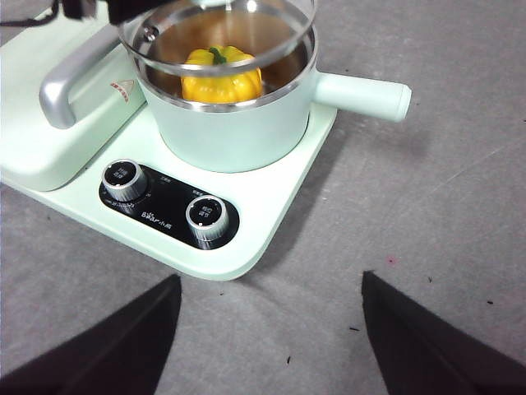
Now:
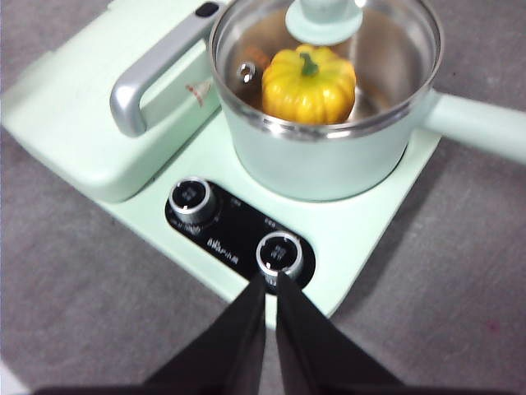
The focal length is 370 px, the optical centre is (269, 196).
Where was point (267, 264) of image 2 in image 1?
[197, 222]
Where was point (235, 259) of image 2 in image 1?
[168, 225]
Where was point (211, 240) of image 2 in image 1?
[145, 213]
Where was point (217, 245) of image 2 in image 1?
[151, 216]
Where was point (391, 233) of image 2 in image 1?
[305, 198]
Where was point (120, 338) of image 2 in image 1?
[64, 318]
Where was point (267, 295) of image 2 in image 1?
[199, 250]
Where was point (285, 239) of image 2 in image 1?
[210, 199]
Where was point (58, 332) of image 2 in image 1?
[2, 321]
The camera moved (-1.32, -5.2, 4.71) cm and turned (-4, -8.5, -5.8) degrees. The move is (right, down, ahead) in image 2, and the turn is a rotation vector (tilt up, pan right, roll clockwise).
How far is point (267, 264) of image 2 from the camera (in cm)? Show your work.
In image 1: (197, 222)
Lens distortion: small
Corrected for the turn = (197, 222) rotated by (4, 8.5, 5.8) degrees = (252, 191)
Disparity in y = 191 - 264 = -73 px
Pixels from centre = 191 - 196 = -5 px
Depth = (focal length * move down - pixels from centre * move ahead) / disparity = (370 * (-5.2) - (-5) * 4.71) / (-73) = (-1924 - (-23.55)) / (-73) = -1900.45 / (-73) = 26.0 cm
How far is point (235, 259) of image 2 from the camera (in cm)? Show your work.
In image 1: (168, 225)
Lens distortion: small
Corrected for the turn = (168, 225) rotated by (4, 8.5, 5.8) degrees = (224, 191)
Disparity in y = 191 - 259 = -68 px
Pixels from centre = 191 - 196 = -5 px
Depth = (focal length * move down - pixels from centre * move ahead) / disparity = (370 * (-5.2) - (-5) * 4.71) / (-68) = (-1924 - (-23.55)) / (-68) = -1900.45 / (-68) = 27.9 cm
